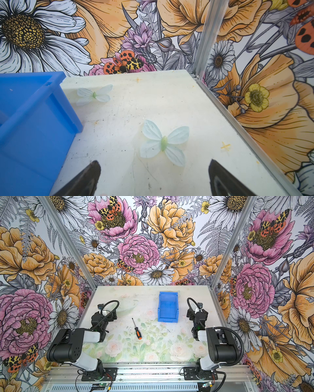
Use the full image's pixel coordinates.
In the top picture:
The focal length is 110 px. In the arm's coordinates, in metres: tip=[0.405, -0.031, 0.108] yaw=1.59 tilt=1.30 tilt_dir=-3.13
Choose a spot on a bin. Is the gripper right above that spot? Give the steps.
Bin: pixel (34, 110)
Where the gripper would land: (152, 194)
Offset right in the image ~ -0.142 m
Offset up in the image ~ 0.058 m
Image right, in the arm's axes = (cos(yaw), sin(yaw)) = (cos(1.59), sin(1.59)) = (-0.019, 1.000)
Image up, in the arm's axes = (-sin(yaw), cos(yaw)) = (-1.000, -0.019)
Move = offset right * image right + offset up * image up = -0.142 * (-0.019, 1.000) + 0.058 * (-1.000, -0.019) = (-0.055, -0.143) m
New position = tip + move = (0.405, -0.031) + (-0.055, -0.143) = (0.350, -0.174) m
Distance to move = sqrt((-0.055)**2 + (-0.143)**2) = 0.153 m
Lined up (within 0.02 m)? 0.153 >= 0.02, so no
